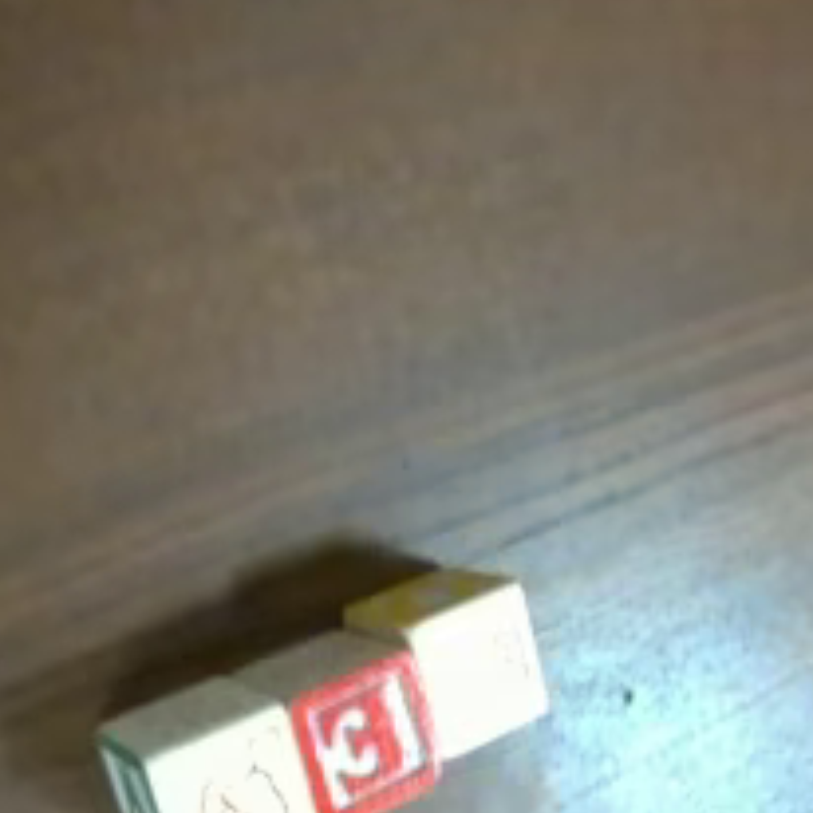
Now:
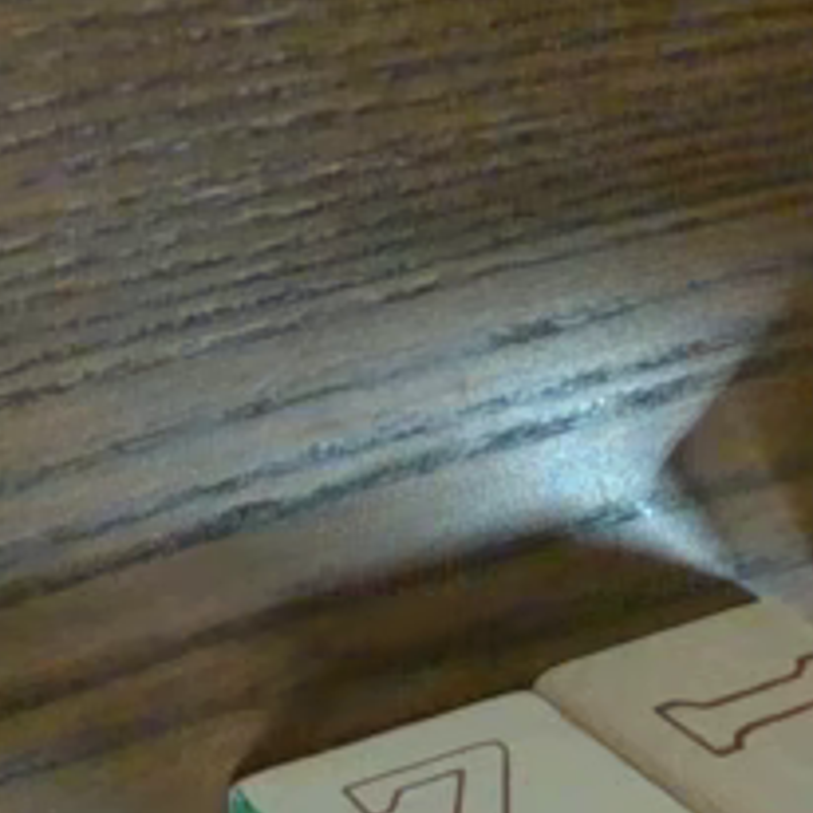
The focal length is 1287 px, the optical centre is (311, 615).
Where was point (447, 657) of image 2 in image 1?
[190, 663]
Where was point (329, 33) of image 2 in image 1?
[81, 436]
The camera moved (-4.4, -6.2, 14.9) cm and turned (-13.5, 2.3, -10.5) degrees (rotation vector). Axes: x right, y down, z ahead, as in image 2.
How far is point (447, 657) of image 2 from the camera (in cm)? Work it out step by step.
Match in image 1: (190, 663)
Lens distortion: small
Corrected for the turn = (190, 663) rotated by (13.5, -2.3, 10.5) degrees = (156, 329)
Disparity in y = 329 − 657 = -328 px
Pixels from centre = 329 − 615 = -286 px
Depth = (focal length × move down − pixels from centre × move ahead) ÷ disparity = (1287 × (-6.2) − (-286) × 14.9) ÷ (-328) = (-7979.4 − (-4261.4)) ÷ (-328) = -3718 ÷ (-328) = 11.3 cm
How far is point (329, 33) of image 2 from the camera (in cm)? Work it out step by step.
Match in image 1: (81, 436)
Lens distortion: small
Corrected for the turn = (81, 436) rotated by (13.5, -2.3, 10.5) degrees = (78, 61)
Disparity in x = 78 − 329 = -251 px
Pixels from centre = 78 − 311 = -233 px
Depth = (focal length × move right − pixels from centre × move ahead) ÷ disparity = (1287 × (-4.4) − (-233) × 14.9) ÷ (-251) = (-5662.8 − (-3471.7)) ÷ (-251) = -2191.1 ÷ (-251) = 8.7 cm
